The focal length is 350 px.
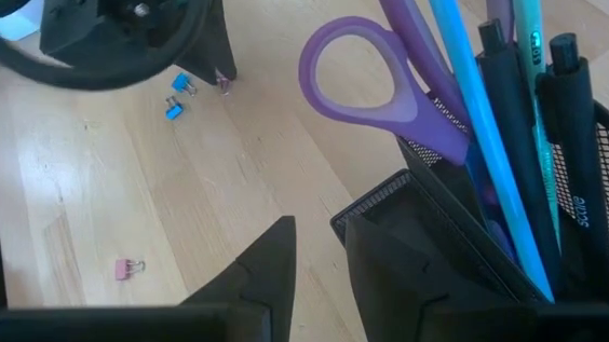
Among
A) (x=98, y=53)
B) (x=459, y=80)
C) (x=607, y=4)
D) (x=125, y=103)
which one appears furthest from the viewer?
(x=125, y=103)

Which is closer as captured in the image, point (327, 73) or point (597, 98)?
point (597, 98)

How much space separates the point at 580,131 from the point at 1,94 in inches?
22.27

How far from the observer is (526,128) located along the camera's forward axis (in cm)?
12.2

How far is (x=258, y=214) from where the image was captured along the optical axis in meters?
0.252

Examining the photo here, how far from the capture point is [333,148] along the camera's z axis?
247mm

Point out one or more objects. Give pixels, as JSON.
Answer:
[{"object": "organizer", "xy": [458, 249]}]

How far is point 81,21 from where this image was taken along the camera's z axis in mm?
172

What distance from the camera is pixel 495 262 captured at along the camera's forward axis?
0.157 meters

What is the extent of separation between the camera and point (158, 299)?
0.260 meters

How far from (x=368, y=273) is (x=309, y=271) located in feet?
0.489

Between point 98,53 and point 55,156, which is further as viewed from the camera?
point 55,156

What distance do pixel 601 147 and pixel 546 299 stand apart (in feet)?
0.203

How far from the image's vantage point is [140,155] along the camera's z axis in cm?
31.1

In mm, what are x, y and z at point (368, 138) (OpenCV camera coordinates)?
(43, -22, 240)

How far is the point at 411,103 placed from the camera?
0.396ft

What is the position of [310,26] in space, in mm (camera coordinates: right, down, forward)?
(5, -118, 286)

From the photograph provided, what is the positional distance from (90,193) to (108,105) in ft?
0.300
